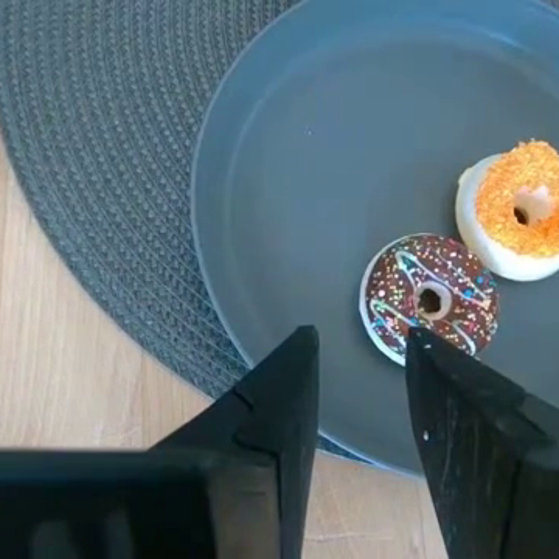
Question: If this picture were rotated 180 degrees, would the orange-iced mini donut at (x=525, y=210) end up to the right or left of the chocolate sprinkled mini donut at (x=429, y=300)?
Answer: left

Question: Suppose the orange-iced mini donut at (x=525, y=210) and the chocolate sprinkled mini donut at (x=429, y=300) swapped spots. In the image, which side of the chocolate sprinkled mini donut at (x=429, y=300) would the orange-iced mini donut at (x=525, y=210) then be on: left or right?
Answer: left

Question: With y measured upward from the image's bottom edge, is the y of the chocolate sprinkled mini donut at (x=429, y=300) less than the y of the orange-iced mini donut at (x=525, y=210)?
Answer: yes

